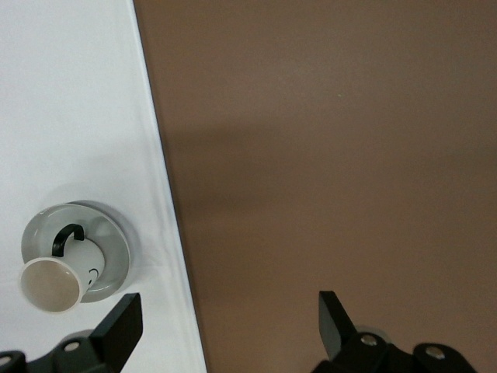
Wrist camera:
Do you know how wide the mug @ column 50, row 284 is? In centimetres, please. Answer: 8 centimetres
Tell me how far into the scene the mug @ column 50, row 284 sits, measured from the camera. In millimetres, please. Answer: 453 millimetres
